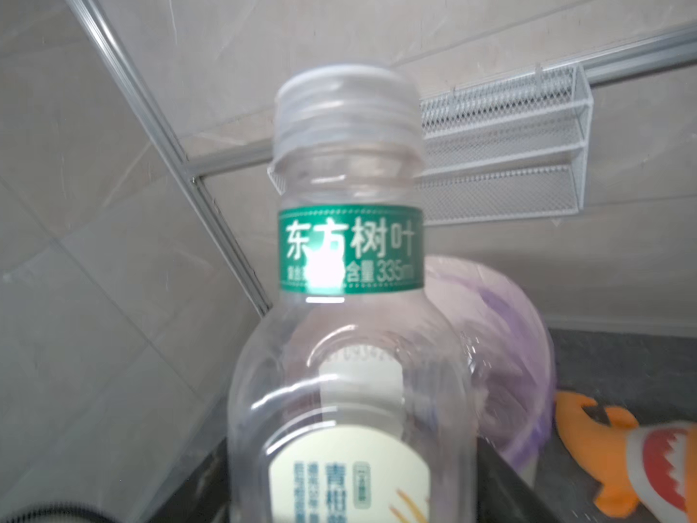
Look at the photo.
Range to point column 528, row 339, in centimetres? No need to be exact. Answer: 29cm.
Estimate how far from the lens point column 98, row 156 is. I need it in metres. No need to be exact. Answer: 0.64m.
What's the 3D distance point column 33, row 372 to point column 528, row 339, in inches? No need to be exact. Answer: 29in.
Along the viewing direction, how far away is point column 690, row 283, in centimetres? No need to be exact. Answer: 50cm.
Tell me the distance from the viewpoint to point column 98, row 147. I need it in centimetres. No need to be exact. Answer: 64cm.
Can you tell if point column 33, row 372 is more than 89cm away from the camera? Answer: No.
